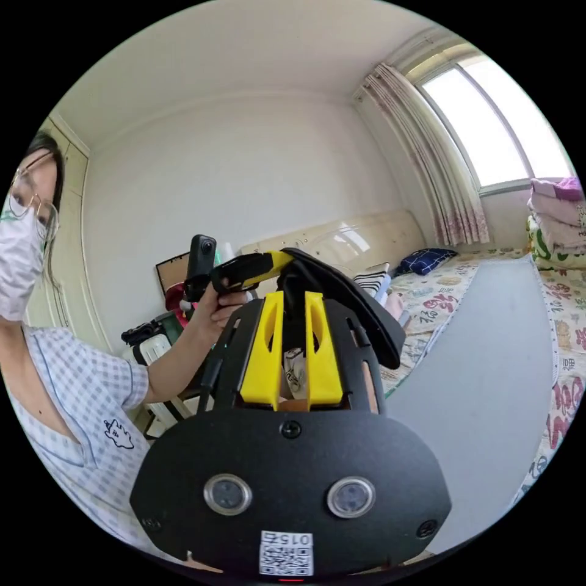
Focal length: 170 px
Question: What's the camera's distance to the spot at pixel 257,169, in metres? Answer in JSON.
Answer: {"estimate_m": 1.3}

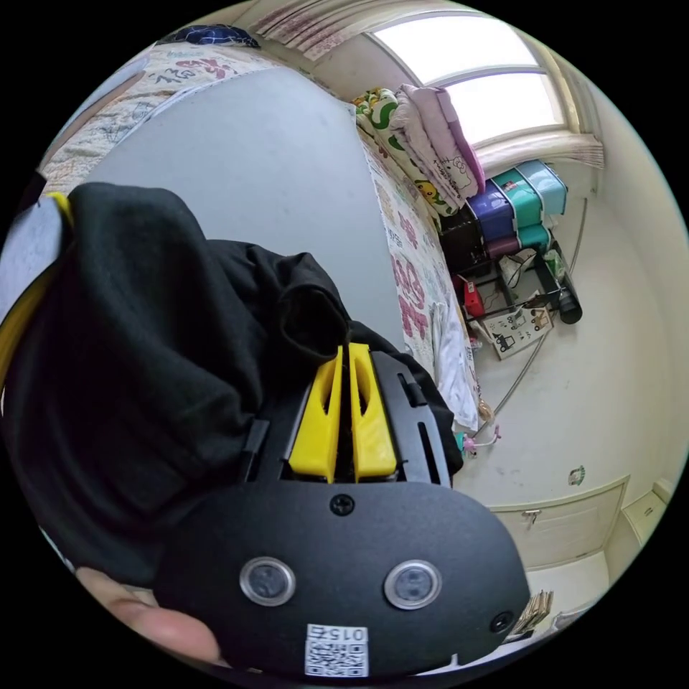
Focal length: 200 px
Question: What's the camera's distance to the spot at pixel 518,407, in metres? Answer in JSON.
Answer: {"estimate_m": 1.6}

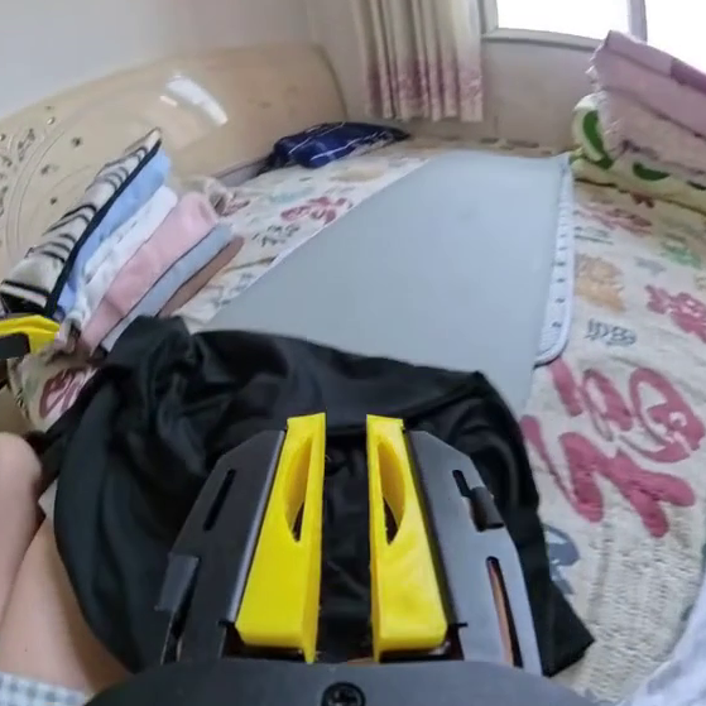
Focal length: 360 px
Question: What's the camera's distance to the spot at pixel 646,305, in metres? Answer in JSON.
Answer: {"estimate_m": 0.5}

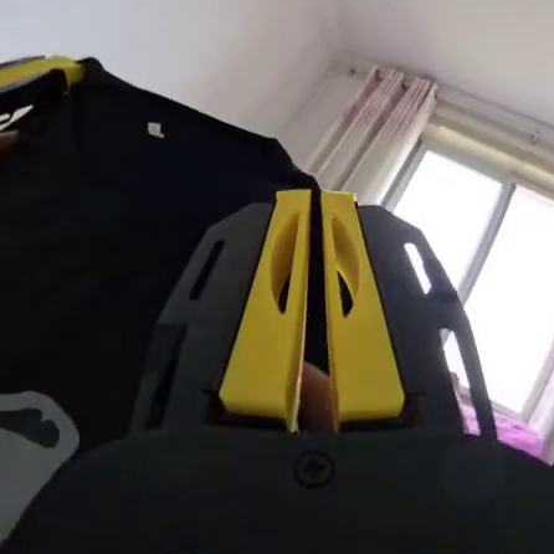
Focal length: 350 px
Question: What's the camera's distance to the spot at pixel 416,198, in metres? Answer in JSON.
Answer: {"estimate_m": 2.6}

